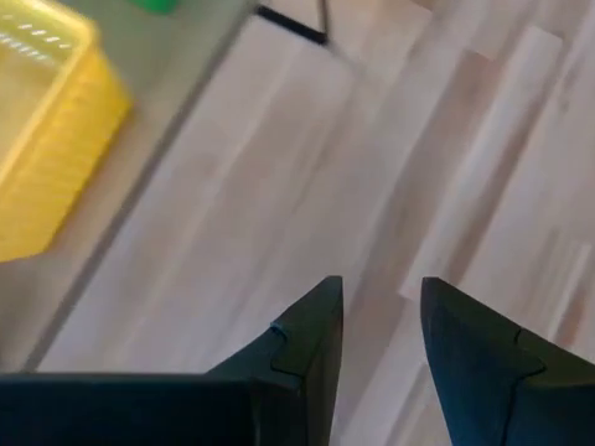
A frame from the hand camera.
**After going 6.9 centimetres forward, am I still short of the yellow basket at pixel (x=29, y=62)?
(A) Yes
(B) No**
(A)

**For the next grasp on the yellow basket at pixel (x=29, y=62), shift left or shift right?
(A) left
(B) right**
(A)

